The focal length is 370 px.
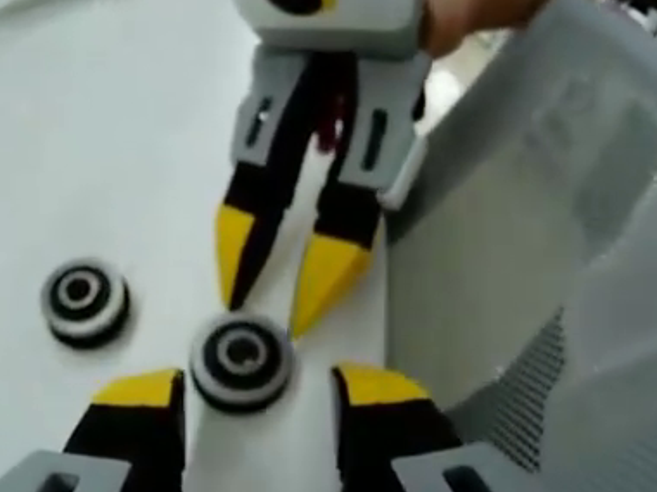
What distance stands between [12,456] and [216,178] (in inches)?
7.95

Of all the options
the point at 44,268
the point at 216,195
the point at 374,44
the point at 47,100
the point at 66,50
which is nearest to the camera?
the point at 374,44

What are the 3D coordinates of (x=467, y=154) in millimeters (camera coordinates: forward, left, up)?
(235, -97, 59)

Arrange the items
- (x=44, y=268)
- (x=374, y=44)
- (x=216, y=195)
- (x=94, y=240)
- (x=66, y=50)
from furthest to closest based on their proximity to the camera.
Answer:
(x=66, y=50)
(x=216, y=195)
(x=94, y=240)
(x=44, y=268)
(x=374, y=44)

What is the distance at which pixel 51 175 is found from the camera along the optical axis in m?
0.194

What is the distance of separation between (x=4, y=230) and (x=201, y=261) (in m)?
0.130

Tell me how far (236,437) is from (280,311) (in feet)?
0.218

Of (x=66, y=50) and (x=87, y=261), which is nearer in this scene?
(x=87, y=261)

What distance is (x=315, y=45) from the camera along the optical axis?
14.7 cm

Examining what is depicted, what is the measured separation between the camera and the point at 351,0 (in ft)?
0.360

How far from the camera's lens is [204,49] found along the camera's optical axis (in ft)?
1.165

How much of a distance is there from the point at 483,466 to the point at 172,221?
0.634 ft

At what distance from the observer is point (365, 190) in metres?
0.144

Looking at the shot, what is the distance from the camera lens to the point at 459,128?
23.4cm

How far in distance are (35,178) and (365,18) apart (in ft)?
0.754

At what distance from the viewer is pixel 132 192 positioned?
20.3 centimetres

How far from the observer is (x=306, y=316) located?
152mm

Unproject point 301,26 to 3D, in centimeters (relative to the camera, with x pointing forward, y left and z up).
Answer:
(13.0, 0.8, 8.8)

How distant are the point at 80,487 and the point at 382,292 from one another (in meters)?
0.172

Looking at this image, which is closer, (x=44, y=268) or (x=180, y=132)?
(x=44, y=268)

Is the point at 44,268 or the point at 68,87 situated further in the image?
the point at 68,87

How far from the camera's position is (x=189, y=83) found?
299mm

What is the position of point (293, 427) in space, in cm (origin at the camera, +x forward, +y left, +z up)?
(14.6, 1.2, -7.9)
